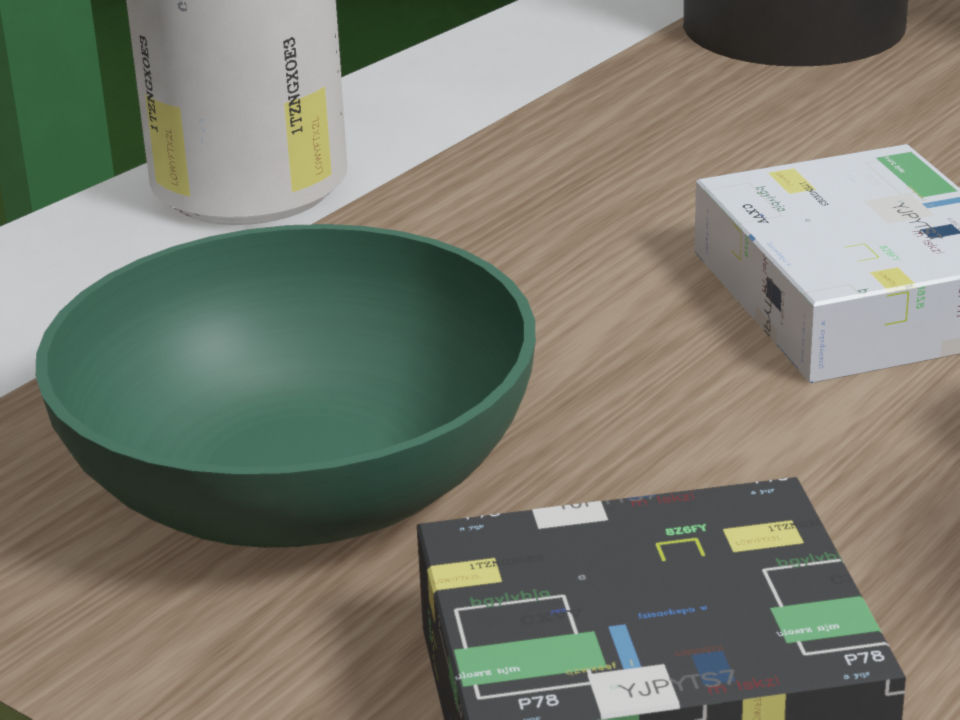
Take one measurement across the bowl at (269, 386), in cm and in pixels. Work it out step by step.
True size ≈ 12.1 cm
Edges: (42, 397), (530, 374)
Size in pixels = √((530 − 42)² + (397 − 374)²) = 489 px
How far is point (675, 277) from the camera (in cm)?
65.1
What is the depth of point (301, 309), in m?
0.596
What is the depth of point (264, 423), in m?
0.577
